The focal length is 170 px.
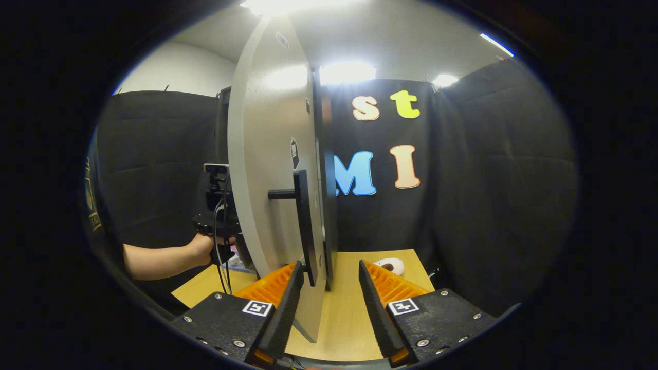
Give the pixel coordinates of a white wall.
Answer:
[175, 66]

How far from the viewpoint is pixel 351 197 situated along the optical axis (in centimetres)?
100.6

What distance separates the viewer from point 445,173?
2.806 feet

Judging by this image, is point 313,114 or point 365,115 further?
point 365,115

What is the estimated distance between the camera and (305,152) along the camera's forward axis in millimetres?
297

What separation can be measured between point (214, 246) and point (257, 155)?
22.7 cm

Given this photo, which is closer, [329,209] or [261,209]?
[261,209]

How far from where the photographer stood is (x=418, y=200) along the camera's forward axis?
3.106 ft

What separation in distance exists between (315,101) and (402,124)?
2.773 feet

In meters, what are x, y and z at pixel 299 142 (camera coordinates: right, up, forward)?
(-0.051, 0.091, 0.265)

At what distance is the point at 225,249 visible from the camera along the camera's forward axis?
25.2 cm

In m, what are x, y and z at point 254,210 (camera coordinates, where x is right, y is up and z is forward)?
(-0.059, -0.019, 0.119)

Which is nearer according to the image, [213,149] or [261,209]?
[261,209]

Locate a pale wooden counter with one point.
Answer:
[349, 313]

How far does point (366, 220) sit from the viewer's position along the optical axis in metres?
0.995

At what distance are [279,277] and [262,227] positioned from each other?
0.164ft

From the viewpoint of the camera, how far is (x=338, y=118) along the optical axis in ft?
3.388

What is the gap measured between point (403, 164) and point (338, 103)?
668 mm

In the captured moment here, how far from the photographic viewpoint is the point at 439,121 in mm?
888
